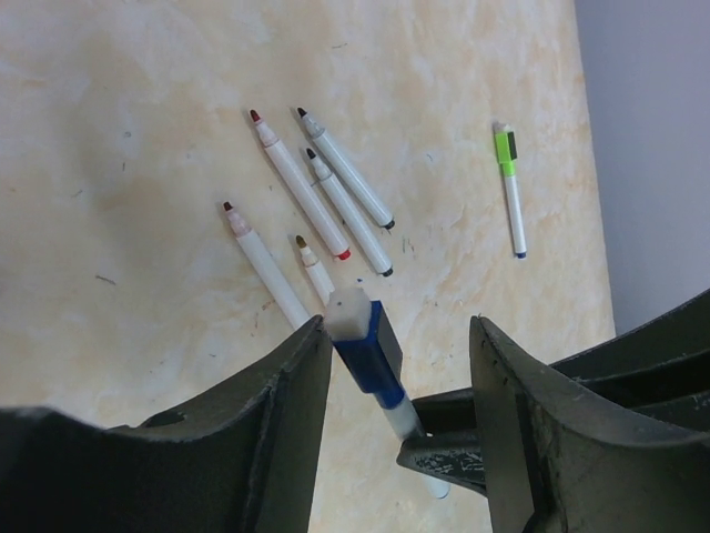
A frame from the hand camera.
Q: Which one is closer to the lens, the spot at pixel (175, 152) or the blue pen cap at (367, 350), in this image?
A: The blue pen cap at (367, 350)
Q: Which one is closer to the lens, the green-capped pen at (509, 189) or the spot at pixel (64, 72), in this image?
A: The spot at pixel (64, 72)
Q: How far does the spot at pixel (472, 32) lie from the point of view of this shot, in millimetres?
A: 353 mm
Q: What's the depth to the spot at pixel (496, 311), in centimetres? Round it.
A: 39 cm
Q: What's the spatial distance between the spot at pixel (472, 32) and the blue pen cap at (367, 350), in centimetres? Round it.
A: 32 cm
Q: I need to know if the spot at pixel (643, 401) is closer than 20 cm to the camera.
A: Yes
